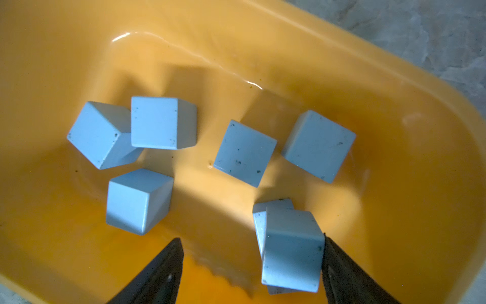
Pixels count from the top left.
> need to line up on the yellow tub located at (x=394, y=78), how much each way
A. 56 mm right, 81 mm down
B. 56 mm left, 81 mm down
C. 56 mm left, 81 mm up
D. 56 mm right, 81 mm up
D. 56 mm right, 81 mm up
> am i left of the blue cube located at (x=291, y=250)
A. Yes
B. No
A. Yes
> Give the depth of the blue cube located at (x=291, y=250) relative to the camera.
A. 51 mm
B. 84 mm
B. 84 mm
